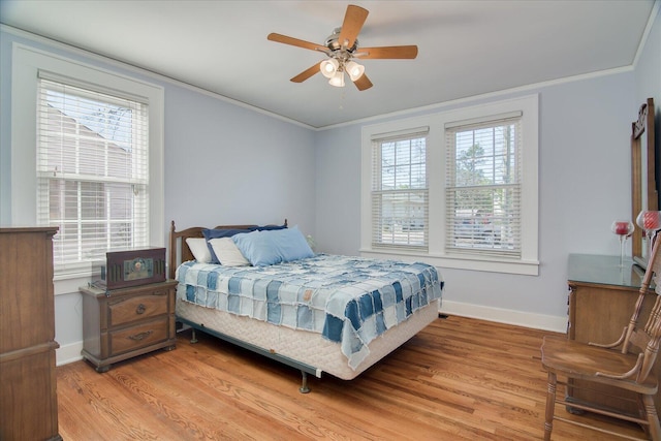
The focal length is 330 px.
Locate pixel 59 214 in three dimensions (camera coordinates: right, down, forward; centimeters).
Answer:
(-224, -5, 273)

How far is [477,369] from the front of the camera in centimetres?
262

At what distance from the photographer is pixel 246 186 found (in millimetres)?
4250

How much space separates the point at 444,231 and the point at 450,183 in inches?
24.1

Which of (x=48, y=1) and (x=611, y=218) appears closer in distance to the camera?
(x=48, y=1)

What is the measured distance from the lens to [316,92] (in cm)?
377

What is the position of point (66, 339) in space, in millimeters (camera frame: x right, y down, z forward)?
(-2205, 993, 2760)

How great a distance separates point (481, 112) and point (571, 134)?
0.93 meters

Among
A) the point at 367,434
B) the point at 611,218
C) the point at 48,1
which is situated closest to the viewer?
the point at 367,434

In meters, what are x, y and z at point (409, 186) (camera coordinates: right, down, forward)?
(1.07, -0.46, 4.48)

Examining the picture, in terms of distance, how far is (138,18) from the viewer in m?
2.35

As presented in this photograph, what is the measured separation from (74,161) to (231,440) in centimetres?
257

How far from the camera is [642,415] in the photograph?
68.8 inches

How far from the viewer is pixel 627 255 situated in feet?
10.2

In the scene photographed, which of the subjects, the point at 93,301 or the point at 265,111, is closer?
the point at 93,301

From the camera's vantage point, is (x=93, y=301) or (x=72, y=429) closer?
(x=72, y=429)

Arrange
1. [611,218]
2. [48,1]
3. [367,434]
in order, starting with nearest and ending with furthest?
1. [367,434]
2. [48,1]
3. [611,218]

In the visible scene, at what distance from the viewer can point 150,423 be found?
1.93 m

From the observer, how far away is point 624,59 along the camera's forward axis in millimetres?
2990

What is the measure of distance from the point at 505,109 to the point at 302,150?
2.80m

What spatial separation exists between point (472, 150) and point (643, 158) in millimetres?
1583

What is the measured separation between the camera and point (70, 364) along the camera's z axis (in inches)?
107

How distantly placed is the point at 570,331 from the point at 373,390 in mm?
1326
